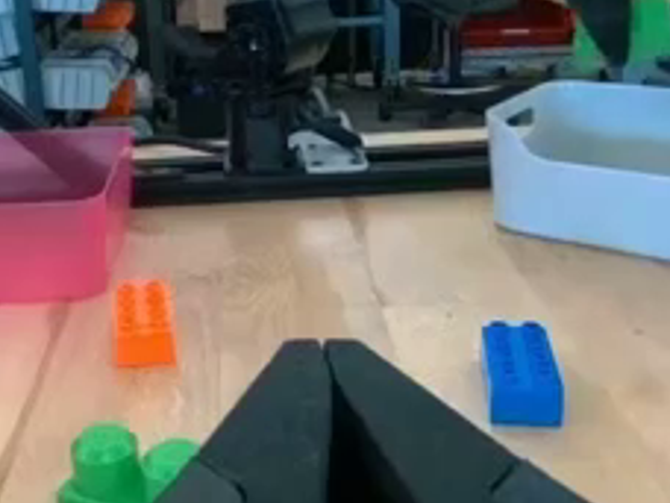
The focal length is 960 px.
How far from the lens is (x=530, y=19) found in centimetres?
431.6

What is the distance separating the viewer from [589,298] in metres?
0.572

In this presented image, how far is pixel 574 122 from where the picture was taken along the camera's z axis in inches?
28.90

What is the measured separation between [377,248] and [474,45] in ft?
12.785

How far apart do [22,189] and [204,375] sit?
306mm

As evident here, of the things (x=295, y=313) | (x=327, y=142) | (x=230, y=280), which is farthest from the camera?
(x=327, y=142)

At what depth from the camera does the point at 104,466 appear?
36.2 centimetres

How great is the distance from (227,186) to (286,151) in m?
0.058

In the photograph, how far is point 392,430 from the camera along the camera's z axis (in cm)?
8.2

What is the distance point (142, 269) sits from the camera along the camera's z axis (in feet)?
2.058

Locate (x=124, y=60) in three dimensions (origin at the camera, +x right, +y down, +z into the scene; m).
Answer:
(-0.659, -0.596, 2.890)

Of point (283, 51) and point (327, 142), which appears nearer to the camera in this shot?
point (283, 51)

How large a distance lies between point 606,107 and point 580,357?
0.911ft

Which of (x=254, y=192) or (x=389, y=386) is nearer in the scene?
(x=389, y=386)

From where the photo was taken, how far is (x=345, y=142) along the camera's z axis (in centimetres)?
78.5

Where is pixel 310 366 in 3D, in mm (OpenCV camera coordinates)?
(-3, 12, 97)

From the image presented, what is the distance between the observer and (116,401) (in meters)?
0.466

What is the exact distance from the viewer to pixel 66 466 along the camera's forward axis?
41.2cm

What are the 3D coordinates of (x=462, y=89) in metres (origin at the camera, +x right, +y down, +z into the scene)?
(0.524, -0.684, 4.060)

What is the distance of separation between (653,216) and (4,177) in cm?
46.3

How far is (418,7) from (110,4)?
136.4 centimetres

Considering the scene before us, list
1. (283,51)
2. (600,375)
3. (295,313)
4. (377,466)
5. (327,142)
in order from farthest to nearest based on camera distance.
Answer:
(327,142) > (283,51) > (295,313) > (600,375) > (377,466)

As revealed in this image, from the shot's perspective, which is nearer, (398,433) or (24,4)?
(398,433)
